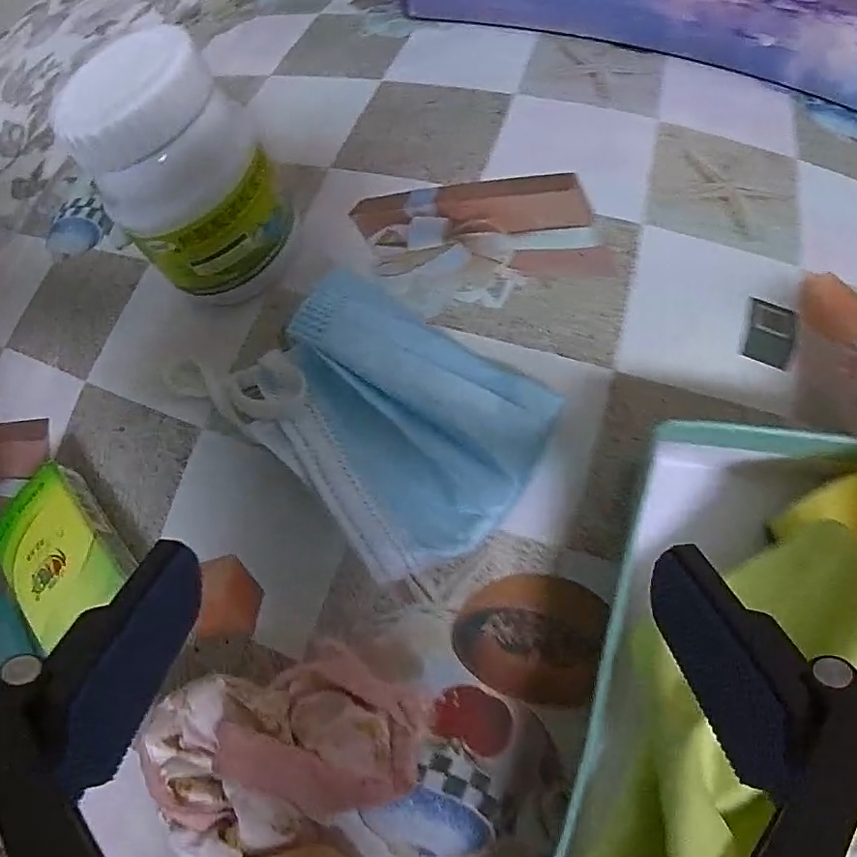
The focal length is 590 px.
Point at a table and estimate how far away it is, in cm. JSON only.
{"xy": [614, 103], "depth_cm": 23.8}
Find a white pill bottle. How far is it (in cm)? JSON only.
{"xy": [179, 170], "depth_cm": 15.9}
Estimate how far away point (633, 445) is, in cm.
18.0
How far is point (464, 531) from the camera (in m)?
0.162
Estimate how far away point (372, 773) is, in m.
0.139
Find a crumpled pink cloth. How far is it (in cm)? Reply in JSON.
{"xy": [285, 751], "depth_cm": 13.8}
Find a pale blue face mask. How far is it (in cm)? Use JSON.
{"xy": [411, 431], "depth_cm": 17.1}
